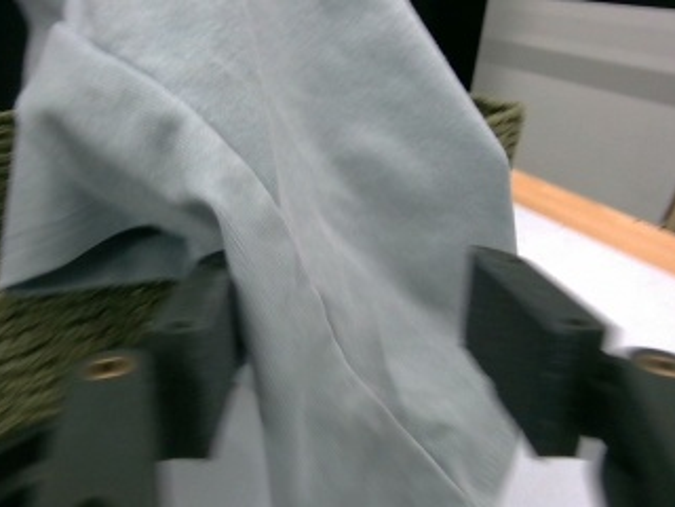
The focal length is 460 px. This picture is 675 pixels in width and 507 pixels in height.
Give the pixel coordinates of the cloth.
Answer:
(313,180)

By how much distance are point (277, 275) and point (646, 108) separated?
1475mm

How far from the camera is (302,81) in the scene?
0.156 metres

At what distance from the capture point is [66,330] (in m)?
0.198

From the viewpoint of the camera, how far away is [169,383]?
72 millimetres

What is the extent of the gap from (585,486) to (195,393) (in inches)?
9.32

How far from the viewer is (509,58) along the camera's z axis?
146.7 centimetres

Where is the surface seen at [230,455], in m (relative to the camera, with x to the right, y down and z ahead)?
(-0.058, 0.110, 0.247)

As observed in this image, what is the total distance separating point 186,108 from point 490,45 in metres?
1.623

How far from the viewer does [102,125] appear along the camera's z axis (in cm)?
10.6

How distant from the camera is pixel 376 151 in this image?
0.165 metres

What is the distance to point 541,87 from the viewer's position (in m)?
1.431

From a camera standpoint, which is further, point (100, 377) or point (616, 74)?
point (616, 74)

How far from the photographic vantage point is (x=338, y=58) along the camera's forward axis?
0.526 feet

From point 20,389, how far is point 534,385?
215mm

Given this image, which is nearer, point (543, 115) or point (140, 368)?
point (140, 368)

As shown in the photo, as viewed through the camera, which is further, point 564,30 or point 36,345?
point 564,30

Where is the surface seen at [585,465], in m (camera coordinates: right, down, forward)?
(0.128, 0.110, 0.241)
